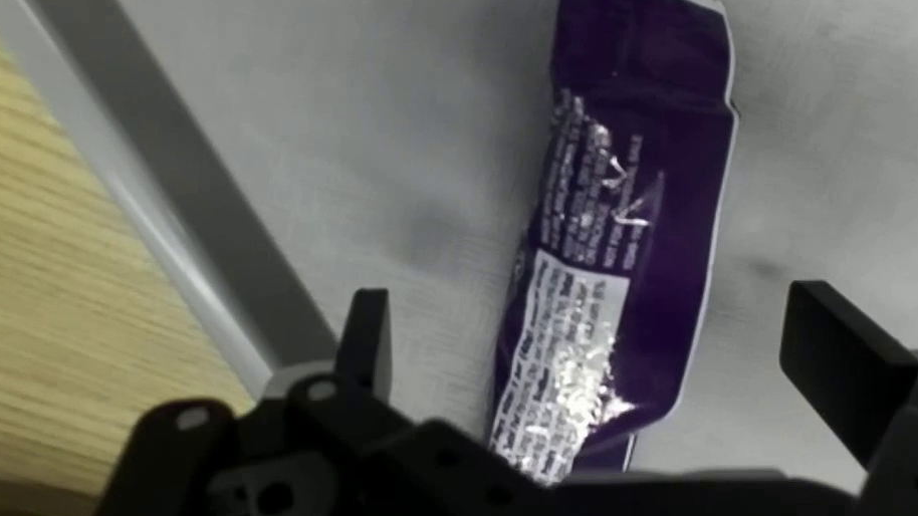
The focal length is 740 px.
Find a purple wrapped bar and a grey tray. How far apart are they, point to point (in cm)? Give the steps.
Purple wrapped bar: at (644, 181), depth ≈ 14.7 cm
Grey tray: at (363, 79), depth ≈ 16.8 cm
Offset across the image ≈ 6.4 cm
Depth offset = 16.8 − 14.7 = 2.1 cm
Straight-line distance = √(offset across the image² + depth offset²) = √(6.4² + 2.1²) = 6.7 cm
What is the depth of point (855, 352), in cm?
13.4
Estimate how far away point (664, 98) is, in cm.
14.4
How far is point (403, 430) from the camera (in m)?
0.101
